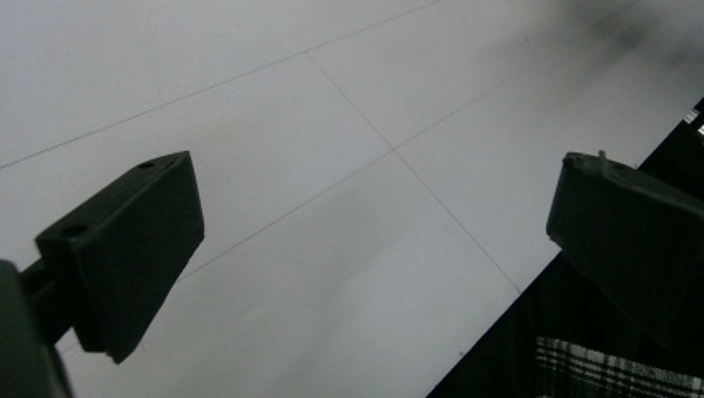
Which is further off, pixel (191,320) or pixel (233,40)?
=> pixel (233,40)
Which is closer: pixel (150,354), pixel (605,347)?
=> pixel (150,354)
Determine whether pixel (372,347) is positioned at a distance of less than 30 centimetres from the camera. (yes/no)
=> yes
Compute the depth of pixel (419,218) in camera coordinates. No need to be exact.
=> 20 centimetres
